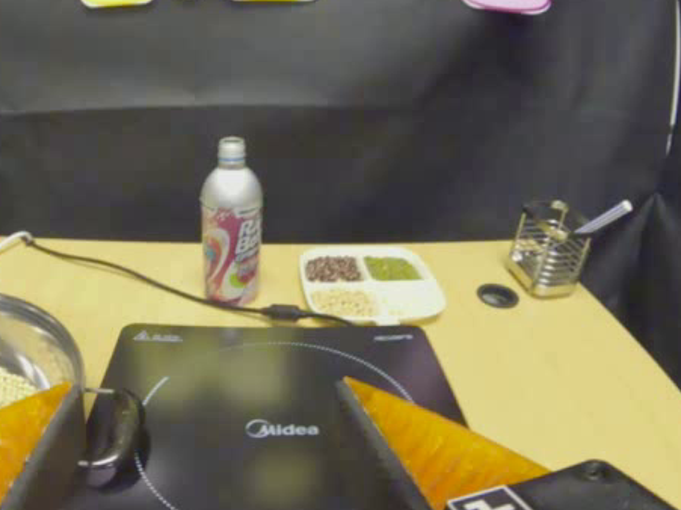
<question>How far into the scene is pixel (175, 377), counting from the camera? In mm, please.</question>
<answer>The depth is 349 millimetres.</answer>
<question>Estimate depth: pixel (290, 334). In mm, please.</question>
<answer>Maybe 420 millimetres.</answer>
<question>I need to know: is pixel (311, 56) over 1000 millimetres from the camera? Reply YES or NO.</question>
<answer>NO</answer>
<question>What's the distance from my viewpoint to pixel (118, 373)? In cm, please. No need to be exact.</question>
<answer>About 34 centimetres from the camera.</answer>
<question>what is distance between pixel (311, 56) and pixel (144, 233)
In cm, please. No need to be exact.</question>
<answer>About 42 centimetres, straight-line.</answer>
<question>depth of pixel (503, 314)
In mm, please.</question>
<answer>Depth: 546 millimetres.</answer>
